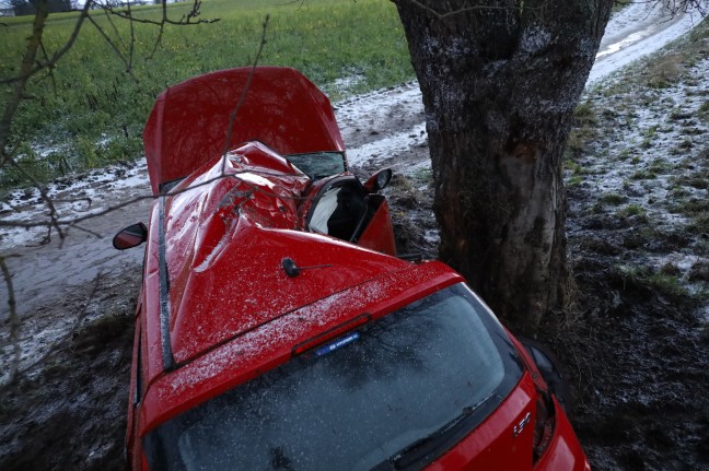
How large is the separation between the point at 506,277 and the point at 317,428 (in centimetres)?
225

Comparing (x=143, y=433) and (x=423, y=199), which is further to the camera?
(x=423, y=199)

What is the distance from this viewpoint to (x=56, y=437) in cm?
354

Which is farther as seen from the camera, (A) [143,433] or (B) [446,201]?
(B) [446,201]

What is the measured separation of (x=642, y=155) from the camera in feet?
22.0

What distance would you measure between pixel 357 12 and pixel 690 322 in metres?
22.3

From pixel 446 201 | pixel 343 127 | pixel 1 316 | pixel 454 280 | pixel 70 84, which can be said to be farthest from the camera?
pixel 70 84

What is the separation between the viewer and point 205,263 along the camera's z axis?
8.19 ft

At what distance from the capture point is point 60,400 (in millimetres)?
3865

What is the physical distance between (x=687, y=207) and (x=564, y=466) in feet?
13.9

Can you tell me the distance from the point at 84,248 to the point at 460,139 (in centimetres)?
510

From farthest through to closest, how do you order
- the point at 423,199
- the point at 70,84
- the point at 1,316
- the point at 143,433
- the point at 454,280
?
the point at 70,84, the point at 423,199, the point at 1,316, the point at 454,280, the point at 143,433

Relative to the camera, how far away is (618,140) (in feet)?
24.6

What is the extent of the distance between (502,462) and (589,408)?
1755 millimetres

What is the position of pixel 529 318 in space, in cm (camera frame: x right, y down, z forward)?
(129, 62, 369)

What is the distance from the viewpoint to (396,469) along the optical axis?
1.74m

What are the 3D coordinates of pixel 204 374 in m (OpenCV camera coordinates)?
(-0.54, 0.50, 1.79)

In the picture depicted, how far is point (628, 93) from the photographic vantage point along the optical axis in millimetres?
9672

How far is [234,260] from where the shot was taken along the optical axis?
95.2 inches

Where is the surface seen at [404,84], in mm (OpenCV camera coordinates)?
(1276, -3869, 12727)

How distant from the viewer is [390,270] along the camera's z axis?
2.33 metres

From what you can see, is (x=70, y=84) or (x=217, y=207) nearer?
(x=217, y=207)

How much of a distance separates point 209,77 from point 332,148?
1.53m
